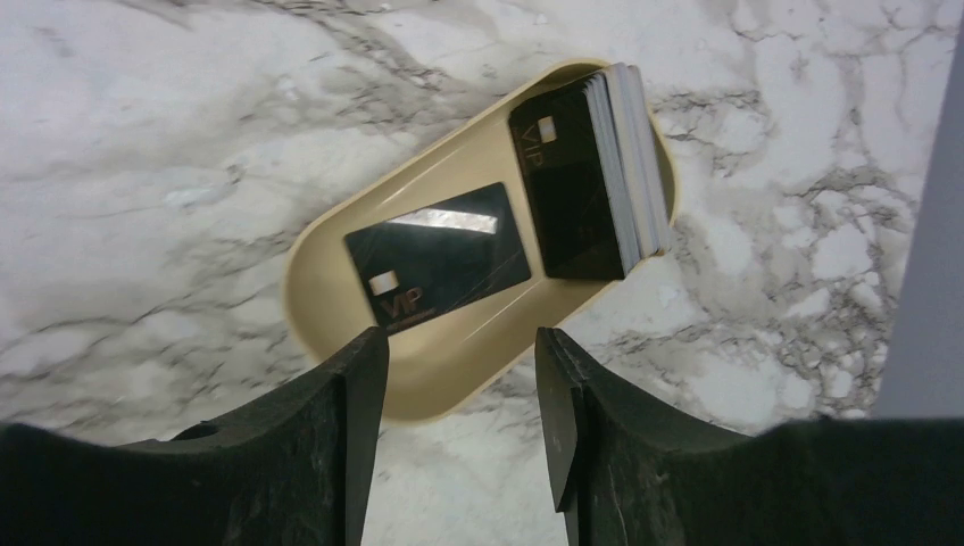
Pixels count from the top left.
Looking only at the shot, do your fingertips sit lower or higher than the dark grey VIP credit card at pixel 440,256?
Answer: lower
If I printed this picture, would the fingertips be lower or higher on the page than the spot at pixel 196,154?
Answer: lower
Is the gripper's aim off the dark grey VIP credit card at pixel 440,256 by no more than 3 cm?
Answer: no
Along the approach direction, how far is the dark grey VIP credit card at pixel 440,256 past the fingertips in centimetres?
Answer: 8.7 cm
